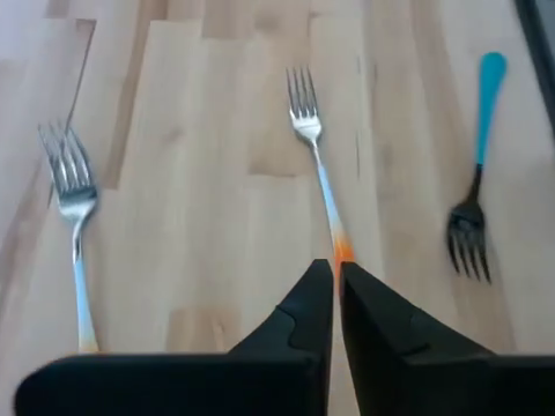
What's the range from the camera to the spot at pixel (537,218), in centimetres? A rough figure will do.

Around 25 centimetres.

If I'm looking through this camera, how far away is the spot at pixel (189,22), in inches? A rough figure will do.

Somewhere near 13 inches.

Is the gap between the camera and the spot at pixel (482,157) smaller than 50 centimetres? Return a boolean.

true

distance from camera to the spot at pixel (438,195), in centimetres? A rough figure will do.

25 centimetres from the camera.

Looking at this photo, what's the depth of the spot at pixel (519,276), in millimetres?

About 232 millimetres.

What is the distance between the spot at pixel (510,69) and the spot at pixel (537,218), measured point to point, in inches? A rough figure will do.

I'd say 5 inches.

